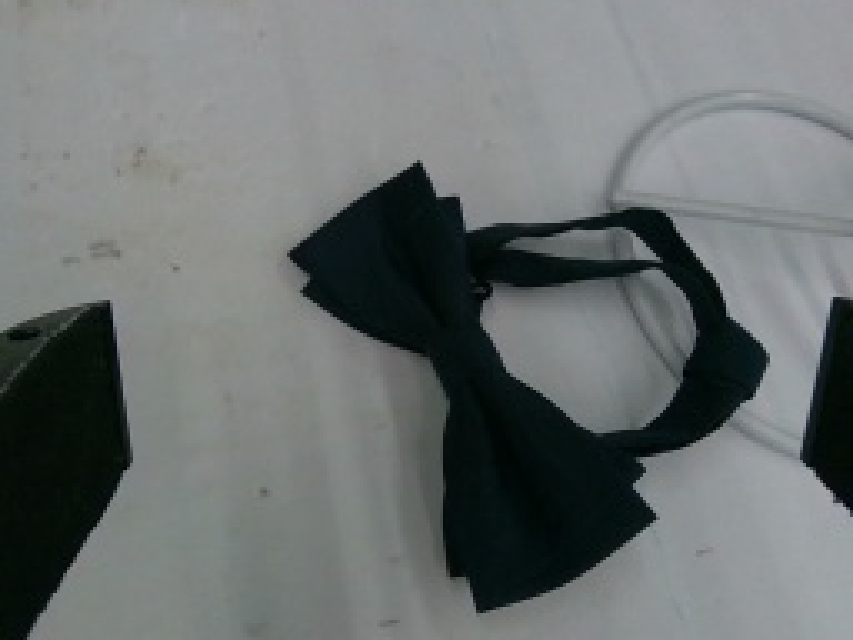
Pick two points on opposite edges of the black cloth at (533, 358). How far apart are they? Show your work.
Real span ≈ 11.5 cm
Edge pixels: (403, 175), (651, 522)
Span in the image = √((651 − 403)² + (522 − 175)²) = 427 px
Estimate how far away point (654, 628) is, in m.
0.186
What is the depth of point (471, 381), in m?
0.187
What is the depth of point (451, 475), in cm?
18.5
